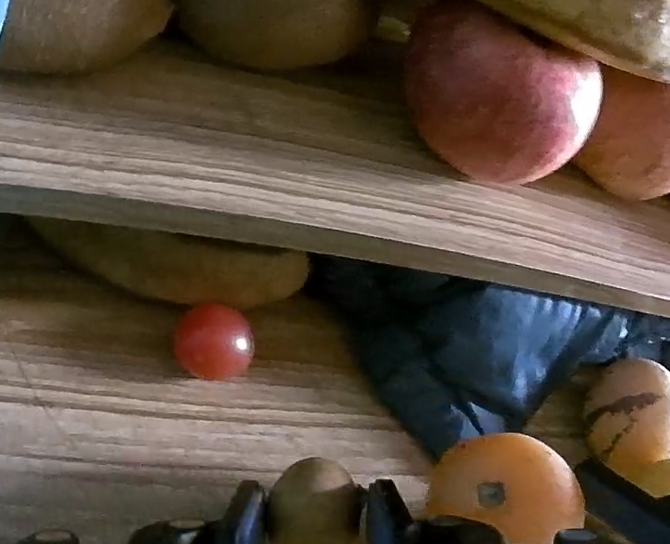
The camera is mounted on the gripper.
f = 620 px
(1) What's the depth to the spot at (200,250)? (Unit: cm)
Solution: 20.5cm.
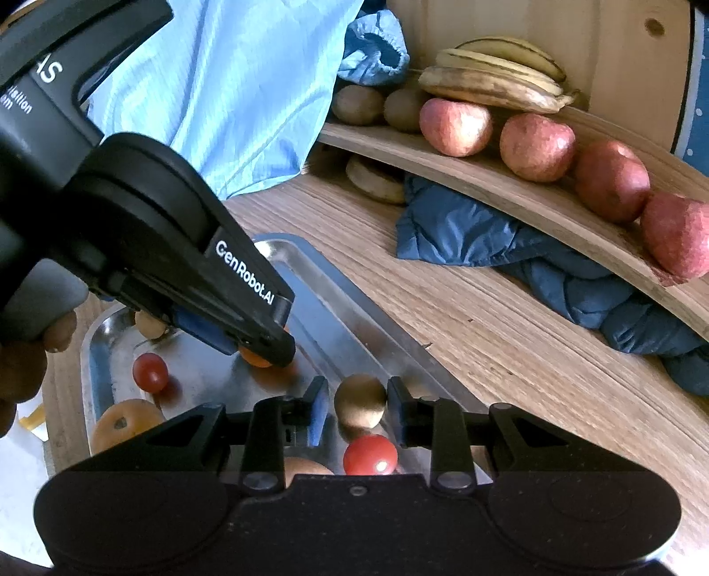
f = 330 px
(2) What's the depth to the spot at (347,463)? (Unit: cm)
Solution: 14.3cm.
